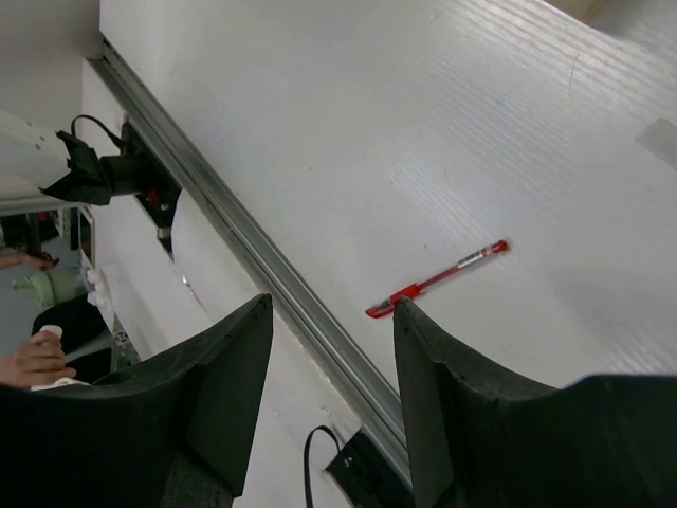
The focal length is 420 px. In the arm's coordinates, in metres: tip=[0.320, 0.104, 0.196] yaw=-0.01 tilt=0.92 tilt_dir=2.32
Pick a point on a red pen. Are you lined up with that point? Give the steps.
Red pen: at (382, 307)
Spot straight below the gripper: (521, 229)
Gap right in the image ≈ -0.116 m
Gap up in the image ≈ -0.088 m
Image right, in the arm's axes = (cos(yaw), sin(yaw)) = (cos(-0.01), sin(-0.01)) = (1.000, -0.010)
Image up, in the arm's axes = (-sin(yaw), cos(yaw)) = (0.010, 1.000)
Move = gap right · image right + gap up · image up = -0.116 · (1.000, -0.010) + (-0.088) · (0.010, 1.000) = (-0.117, -0.087) m
Goal = tip + move = (0.320, 0.104) + (-0.117, -0.087) = (0.203, 0.017) m
Length of the move = √((-0.117)² + (-0.087)²) = 0.146 m
Lined up (within 0.02 m)? 0.146 ≥ 0.02, so no
